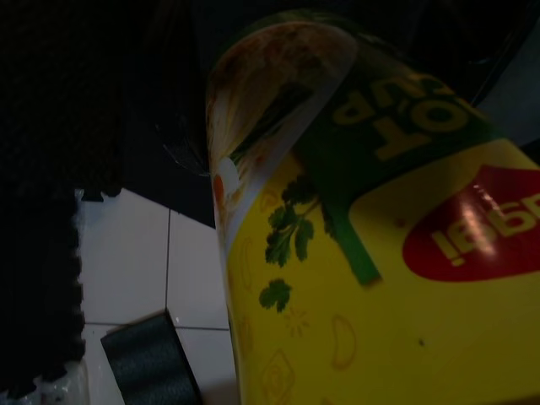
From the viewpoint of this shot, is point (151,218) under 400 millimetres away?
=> no
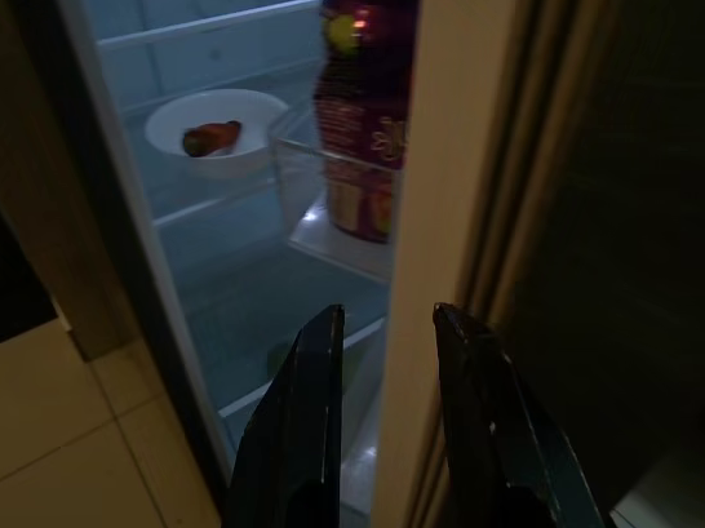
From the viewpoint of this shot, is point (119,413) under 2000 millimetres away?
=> yes
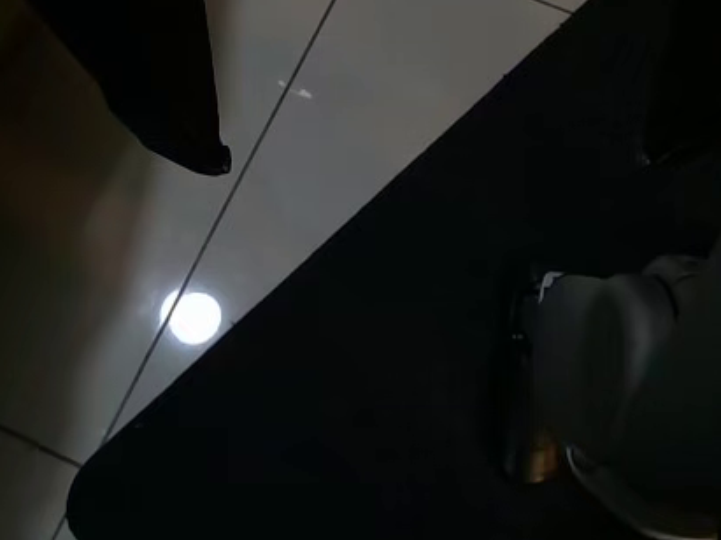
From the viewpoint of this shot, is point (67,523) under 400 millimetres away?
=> no
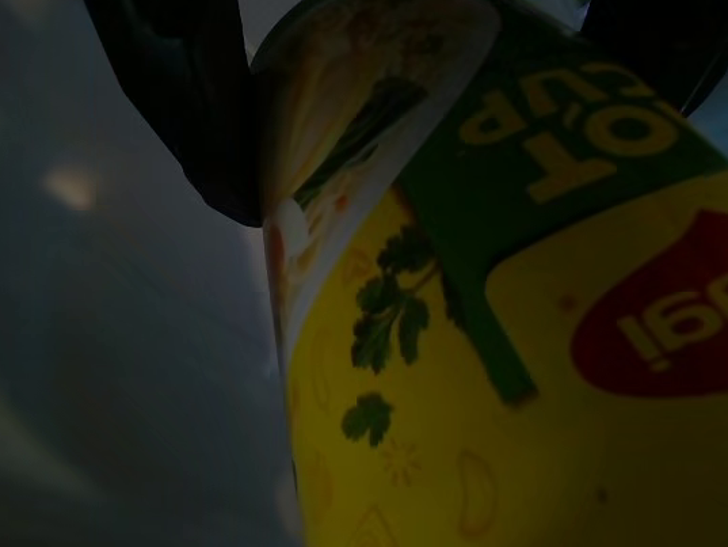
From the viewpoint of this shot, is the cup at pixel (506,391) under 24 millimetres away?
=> no
